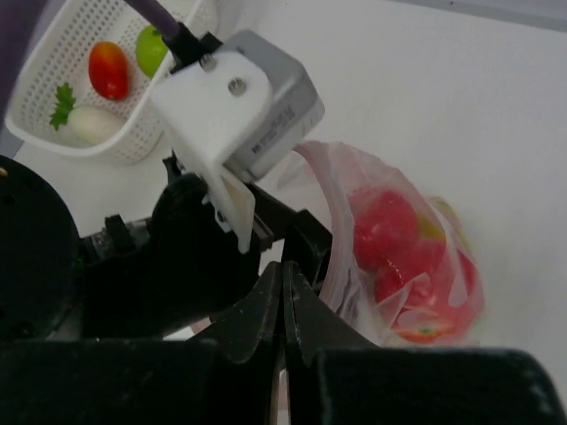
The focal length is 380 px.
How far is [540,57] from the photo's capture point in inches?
18.43

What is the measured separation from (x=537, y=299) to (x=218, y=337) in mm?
413

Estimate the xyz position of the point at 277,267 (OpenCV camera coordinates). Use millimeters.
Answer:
(-2, 19, 135)

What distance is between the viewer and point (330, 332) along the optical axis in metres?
0.081

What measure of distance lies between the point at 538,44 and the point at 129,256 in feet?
1.810

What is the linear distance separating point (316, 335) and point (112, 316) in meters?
0.108

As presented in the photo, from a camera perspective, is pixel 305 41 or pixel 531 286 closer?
pixel 531 286

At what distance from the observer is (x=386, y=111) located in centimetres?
49.6

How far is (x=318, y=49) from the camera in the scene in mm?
559

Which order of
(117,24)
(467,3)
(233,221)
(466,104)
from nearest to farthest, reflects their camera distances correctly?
(233,221), (466,104), (467,3), (117,24)

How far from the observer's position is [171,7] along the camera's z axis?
2.165 ft

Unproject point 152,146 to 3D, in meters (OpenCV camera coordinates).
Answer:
(-0.191, -0.096, 0.564)

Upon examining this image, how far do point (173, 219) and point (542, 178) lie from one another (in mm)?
424

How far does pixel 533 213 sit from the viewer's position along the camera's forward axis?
1.339 ft

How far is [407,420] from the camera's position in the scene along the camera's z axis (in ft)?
0.098

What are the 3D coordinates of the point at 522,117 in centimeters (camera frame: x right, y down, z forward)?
(28.7, -11.4, 44.8)

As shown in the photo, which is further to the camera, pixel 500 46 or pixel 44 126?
pixel 44 126

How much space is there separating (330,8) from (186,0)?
249 millimetres

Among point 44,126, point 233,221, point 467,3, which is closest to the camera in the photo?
point 233,221

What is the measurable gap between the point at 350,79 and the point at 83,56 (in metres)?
0.446

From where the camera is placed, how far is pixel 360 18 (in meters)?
0.560

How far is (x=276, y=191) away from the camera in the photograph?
0.485 meters

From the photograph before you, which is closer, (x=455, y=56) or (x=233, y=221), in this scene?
(x=233, y=221)
